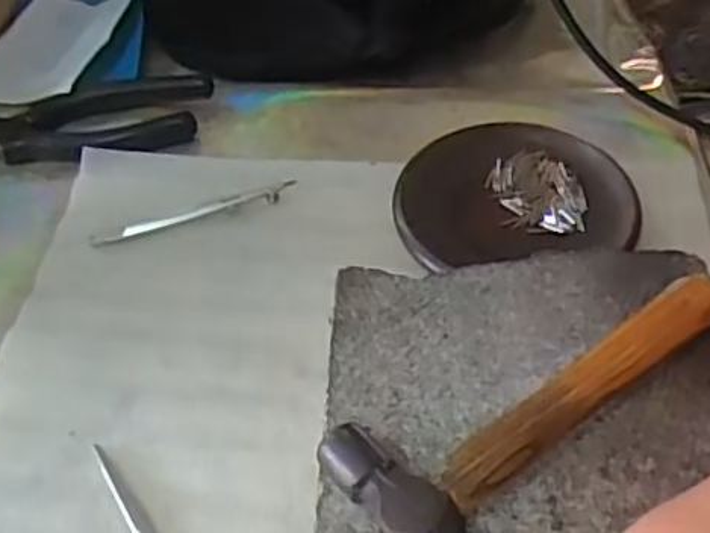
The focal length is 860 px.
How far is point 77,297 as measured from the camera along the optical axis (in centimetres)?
40.6

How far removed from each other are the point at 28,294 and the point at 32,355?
4.4 centimetres

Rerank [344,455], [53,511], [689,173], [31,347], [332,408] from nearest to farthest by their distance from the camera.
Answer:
[344,455]
[332,408]
[53,511]
[31,347]
[689,173]

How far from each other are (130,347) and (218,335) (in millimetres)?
40

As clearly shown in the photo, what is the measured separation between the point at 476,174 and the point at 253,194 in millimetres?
116

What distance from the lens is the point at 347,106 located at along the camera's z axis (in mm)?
511

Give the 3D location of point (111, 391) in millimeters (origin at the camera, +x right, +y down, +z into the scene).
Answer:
(-106, 54, 371)

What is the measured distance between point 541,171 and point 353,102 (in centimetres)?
12.7

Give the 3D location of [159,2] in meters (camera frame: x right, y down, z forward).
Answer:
(-0.122, -0.166, 0.536)

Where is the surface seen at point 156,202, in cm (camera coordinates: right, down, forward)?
(-10.4, -3.4, 44.8)

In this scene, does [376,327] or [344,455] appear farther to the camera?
[376,327]

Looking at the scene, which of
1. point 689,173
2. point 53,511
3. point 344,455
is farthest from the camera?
point 689,173

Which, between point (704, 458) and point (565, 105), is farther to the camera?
point (565, 105)

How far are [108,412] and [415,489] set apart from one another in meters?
0.162

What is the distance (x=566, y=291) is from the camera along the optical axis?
1.100 ft

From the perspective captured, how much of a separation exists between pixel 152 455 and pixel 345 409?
101mm

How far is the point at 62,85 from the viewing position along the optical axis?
50.3 cm

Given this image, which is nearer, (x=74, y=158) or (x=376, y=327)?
(x=376, y=327)

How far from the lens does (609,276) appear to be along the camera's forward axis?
0.337 meters

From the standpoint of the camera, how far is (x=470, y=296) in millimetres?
334

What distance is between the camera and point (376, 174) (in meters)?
0.459

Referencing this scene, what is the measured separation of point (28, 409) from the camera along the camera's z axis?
1.202ft

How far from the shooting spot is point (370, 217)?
1.447 feet
